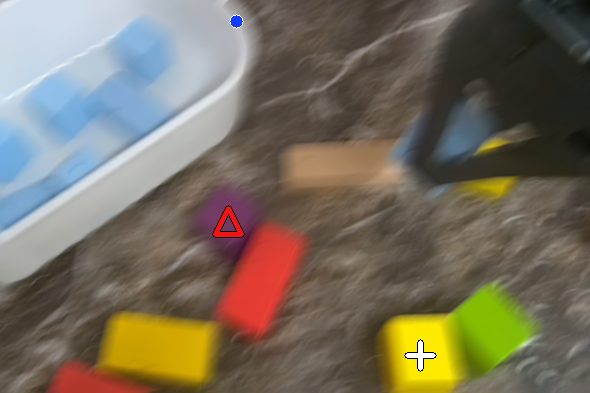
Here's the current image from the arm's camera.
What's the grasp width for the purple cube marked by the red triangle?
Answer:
1.4 inches
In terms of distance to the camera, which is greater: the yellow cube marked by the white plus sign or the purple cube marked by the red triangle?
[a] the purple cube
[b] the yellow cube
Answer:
a
